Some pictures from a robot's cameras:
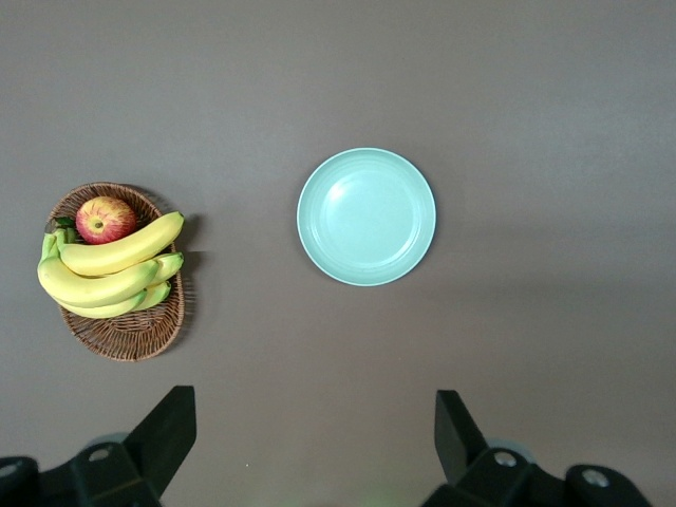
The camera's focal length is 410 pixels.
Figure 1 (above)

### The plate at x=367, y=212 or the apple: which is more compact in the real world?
The apple

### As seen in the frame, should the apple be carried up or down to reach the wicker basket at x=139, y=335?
Down

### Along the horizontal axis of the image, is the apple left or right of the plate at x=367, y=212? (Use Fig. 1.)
Left

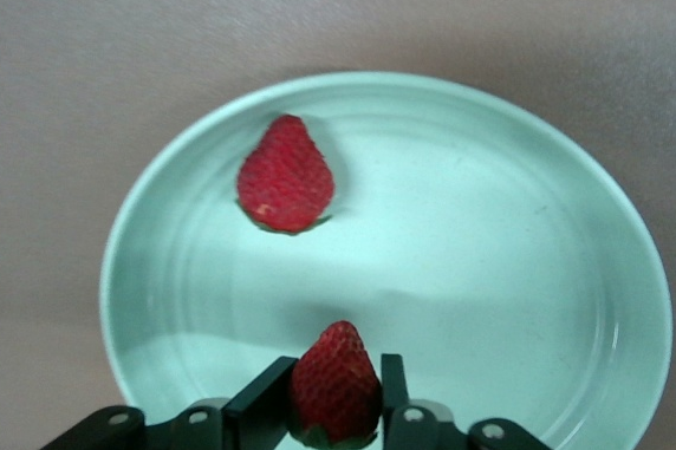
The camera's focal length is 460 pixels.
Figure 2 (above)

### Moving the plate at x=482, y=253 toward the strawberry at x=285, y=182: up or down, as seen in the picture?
Up

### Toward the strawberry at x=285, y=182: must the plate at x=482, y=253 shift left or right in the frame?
Left

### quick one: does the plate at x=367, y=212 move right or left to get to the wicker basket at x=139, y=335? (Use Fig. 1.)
Left

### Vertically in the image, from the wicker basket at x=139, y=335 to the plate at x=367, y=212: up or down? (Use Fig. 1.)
Up

